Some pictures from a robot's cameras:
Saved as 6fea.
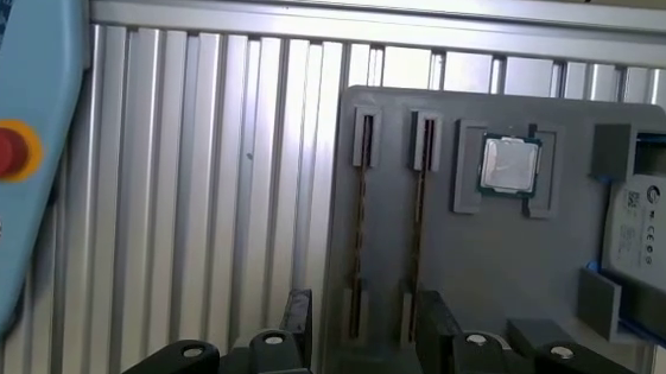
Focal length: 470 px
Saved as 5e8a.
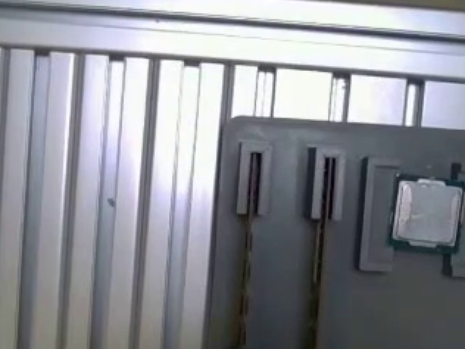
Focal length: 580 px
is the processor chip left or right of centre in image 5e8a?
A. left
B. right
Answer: B
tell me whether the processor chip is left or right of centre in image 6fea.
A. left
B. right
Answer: B
